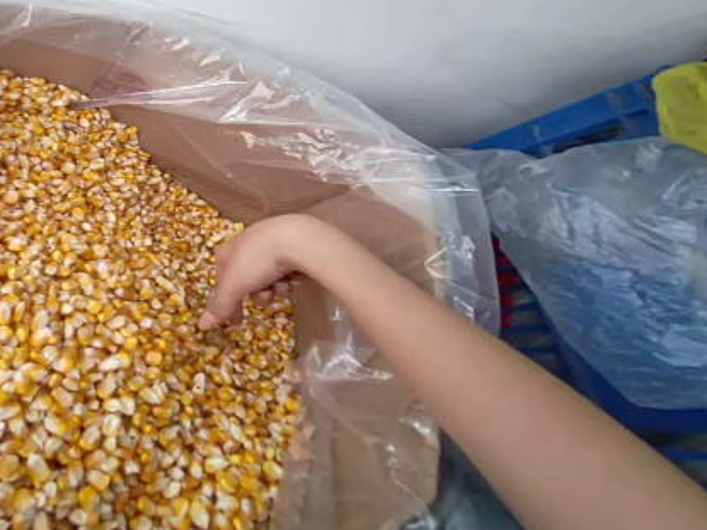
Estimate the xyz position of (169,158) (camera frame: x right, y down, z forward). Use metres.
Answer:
(-0.142, -0.111, 0.448)

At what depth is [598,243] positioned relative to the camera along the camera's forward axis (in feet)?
1.554

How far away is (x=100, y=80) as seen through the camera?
13.89 inches

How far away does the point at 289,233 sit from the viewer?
0.328m

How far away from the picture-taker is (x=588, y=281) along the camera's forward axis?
0.468 metres

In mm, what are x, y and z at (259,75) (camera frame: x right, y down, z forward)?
(-50, -169, 363)

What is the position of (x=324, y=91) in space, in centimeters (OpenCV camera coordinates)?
(-0.9, -15.9, 39.1)

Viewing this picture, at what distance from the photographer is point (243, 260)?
34.8 cm

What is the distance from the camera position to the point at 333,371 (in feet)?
1.272

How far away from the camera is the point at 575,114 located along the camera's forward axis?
1.712 ft

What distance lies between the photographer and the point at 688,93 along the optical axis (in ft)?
1.364

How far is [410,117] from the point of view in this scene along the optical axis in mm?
551
